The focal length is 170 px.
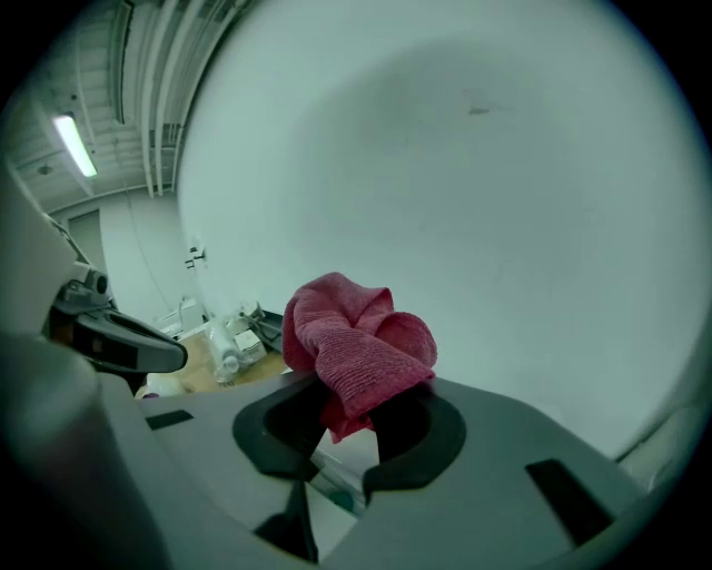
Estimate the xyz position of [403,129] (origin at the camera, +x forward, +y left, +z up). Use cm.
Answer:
(18.7, -6.9, 21.9)

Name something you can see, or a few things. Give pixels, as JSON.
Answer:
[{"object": "cloth", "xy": [357, 350]}]

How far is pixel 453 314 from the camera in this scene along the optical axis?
0.754 ft

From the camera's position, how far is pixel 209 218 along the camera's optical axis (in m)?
0.745

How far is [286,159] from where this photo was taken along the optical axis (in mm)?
318

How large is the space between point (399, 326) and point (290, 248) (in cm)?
36.4

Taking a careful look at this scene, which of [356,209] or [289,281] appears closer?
[356,209]

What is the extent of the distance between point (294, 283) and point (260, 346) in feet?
0.661

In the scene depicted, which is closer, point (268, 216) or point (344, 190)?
point (344, 190)

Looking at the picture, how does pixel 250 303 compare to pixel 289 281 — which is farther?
pixel 250 303

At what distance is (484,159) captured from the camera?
0.491 feet

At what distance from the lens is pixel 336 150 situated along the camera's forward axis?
0.824 feet

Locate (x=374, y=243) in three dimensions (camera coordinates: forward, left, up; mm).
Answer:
(271, -31, 65)

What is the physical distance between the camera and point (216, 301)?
112.8 cm

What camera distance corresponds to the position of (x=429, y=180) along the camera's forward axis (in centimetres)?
19.6

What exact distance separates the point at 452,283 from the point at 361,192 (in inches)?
7.86

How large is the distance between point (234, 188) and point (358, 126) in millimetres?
533

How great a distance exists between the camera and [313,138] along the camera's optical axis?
0.265 metres
